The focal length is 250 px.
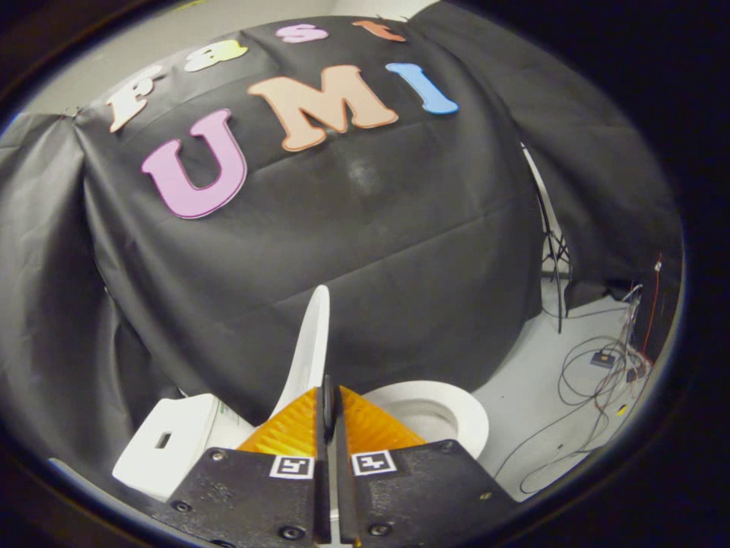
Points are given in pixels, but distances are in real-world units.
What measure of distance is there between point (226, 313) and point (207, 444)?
13.86 inches

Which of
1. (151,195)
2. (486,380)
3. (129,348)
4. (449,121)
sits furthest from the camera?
(486,380)

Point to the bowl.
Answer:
[443, 411]

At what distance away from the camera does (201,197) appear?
47.7 cm

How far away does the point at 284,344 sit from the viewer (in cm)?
53.8

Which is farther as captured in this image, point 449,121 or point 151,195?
point 449,121

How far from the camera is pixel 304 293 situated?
0.534 meters

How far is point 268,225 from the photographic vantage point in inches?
20.05

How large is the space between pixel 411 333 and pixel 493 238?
374 millimetres

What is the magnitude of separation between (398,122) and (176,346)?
2.945 ft

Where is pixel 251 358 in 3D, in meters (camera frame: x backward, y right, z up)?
(-0.525, -0.275, -0.243)

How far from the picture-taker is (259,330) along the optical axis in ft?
1.715

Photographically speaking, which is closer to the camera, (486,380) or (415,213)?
(415,213)

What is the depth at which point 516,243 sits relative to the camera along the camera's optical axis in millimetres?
632

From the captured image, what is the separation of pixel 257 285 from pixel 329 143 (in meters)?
0.425

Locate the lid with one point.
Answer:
[312, 342]

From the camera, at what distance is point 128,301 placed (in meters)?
0.403

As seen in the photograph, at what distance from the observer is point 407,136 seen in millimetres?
535

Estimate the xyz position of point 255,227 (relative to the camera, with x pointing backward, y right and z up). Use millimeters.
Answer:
(-505, -243, 122)
